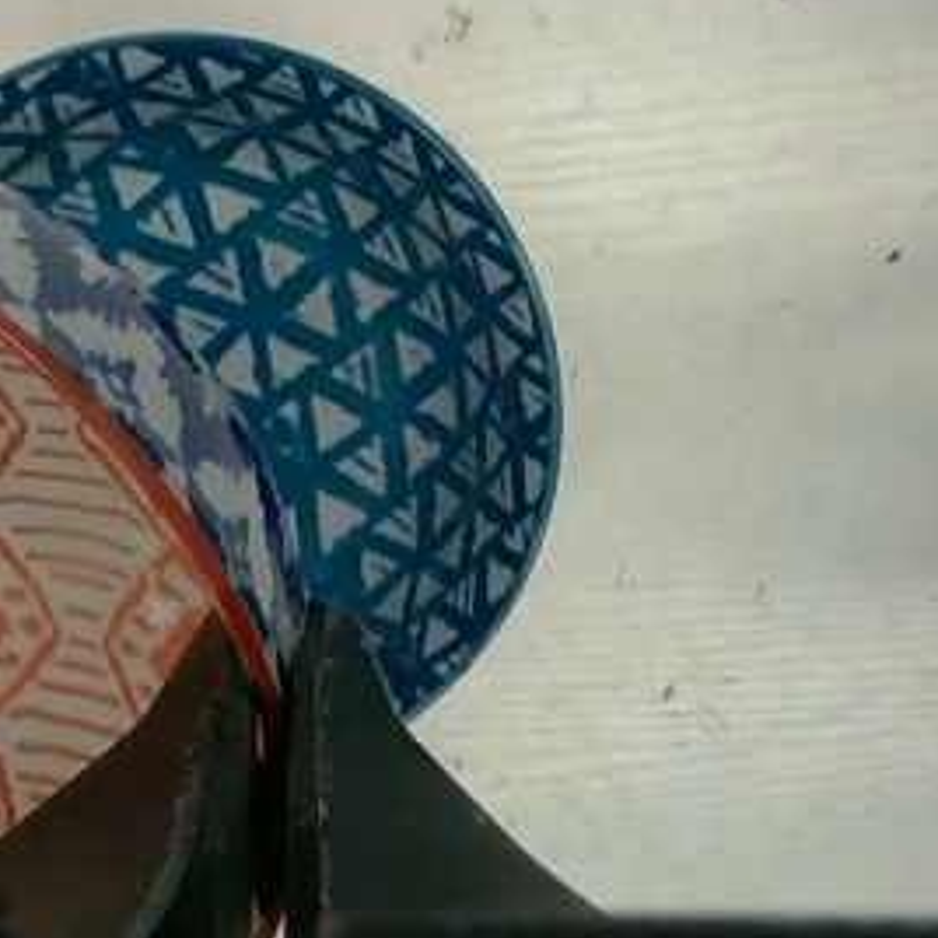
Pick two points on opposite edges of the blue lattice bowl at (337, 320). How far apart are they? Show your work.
Real size ≈ 10.2 cm
Edge pixels: (103, 42), (533, 554)
Size in the image = √((533 − 103)² + (554 − 42)²) = 669 px
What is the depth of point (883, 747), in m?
0.274
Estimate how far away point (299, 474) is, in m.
0.242
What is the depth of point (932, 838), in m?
0.277
